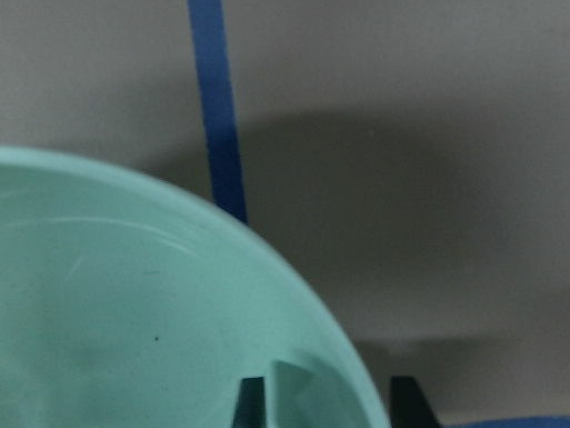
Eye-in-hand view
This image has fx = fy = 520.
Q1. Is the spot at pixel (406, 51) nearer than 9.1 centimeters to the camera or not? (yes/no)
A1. No

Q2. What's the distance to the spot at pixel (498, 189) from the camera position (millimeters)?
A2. Close to 165 millimeters.

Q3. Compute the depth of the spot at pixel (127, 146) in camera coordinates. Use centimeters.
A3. I'd say 16.6 centimeters.

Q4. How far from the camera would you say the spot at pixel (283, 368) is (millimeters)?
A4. The spot at pixel (283, 368) sits about 173 millimeters away.

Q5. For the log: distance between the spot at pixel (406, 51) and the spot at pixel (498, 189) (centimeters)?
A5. It comes to 5.3 centimeters.

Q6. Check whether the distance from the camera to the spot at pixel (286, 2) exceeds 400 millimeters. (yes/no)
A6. No

